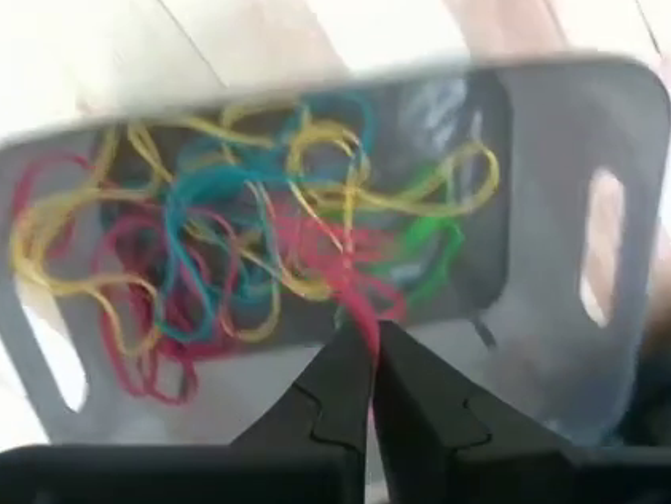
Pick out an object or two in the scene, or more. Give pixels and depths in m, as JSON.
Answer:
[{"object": "bin", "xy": [604, 233], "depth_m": 0.252}]

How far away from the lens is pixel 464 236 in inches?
9.49

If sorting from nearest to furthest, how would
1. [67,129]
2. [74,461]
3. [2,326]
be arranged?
1. [74,461]
2. [67,129]
3. [2,326]

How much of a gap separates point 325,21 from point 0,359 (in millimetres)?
216

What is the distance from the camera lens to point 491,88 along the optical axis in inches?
8.49

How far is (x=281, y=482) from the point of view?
0.035 meters

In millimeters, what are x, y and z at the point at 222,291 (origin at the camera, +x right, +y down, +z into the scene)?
(-51, 17, 229)

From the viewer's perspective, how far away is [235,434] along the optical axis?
10.88 inches

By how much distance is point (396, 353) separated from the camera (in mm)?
88

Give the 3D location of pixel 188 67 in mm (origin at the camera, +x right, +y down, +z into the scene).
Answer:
(-57, -71, 199)

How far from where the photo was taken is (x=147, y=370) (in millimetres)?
247

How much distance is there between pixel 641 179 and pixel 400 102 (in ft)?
0.403

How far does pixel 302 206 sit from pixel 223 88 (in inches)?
2.23

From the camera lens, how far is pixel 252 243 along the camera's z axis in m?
0.222

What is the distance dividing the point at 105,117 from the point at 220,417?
0.521 feet

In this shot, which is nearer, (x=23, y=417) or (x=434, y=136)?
(x=434, y=136)

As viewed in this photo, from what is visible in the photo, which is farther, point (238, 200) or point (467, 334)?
point (467, 334)

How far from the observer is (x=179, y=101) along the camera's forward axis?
0.203 m
